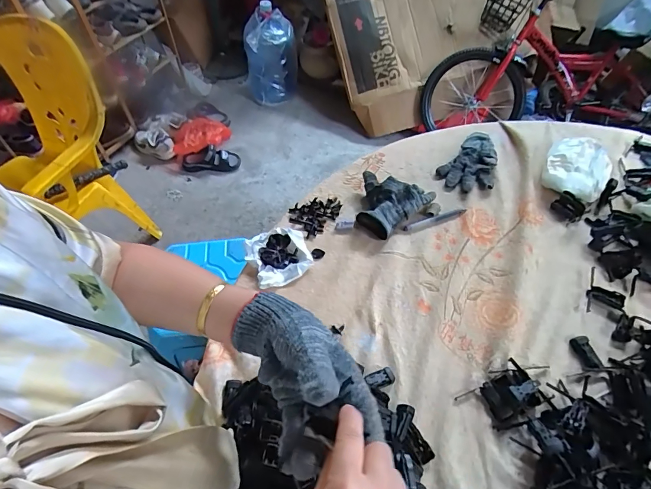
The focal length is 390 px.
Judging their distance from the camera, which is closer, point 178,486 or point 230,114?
point 178,486

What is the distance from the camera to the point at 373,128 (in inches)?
88.66

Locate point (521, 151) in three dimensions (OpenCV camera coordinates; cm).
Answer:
(40.1, -19.0, 79.6)

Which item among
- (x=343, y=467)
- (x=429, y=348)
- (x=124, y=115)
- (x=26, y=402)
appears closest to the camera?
(x=26, y=402)

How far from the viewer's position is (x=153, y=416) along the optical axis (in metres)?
0.260

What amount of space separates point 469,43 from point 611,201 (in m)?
1.562

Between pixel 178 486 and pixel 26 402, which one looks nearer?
pixel 26 402

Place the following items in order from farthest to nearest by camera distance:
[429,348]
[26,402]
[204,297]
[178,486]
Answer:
[429,348]
[204,297]
[178,486]
[26,402]

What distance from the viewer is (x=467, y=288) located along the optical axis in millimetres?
608

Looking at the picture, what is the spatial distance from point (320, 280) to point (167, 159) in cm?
176.2

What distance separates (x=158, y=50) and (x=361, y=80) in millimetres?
1346

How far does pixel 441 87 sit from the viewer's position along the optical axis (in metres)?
2.082

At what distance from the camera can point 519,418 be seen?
48.4 cm

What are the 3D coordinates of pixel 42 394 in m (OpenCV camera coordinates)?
(-0.155, 0.082, 0.213)

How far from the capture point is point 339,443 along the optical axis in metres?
0.254

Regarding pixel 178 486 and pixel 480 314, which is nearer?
pixel 178 486

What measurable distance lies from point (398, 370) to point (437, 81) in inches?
77.41

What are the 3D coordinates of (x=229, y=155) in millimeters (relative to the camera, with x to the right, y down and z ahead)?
(-512, -476, 2077)

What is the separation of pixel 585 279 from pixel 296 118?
198.5cm

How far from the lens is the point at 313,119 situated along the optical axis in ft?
7.500

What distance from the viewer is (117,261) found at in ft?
1.246

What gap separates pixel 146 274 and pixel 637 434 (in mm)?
586

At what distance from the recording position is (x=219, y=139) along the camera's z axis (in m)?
2.090
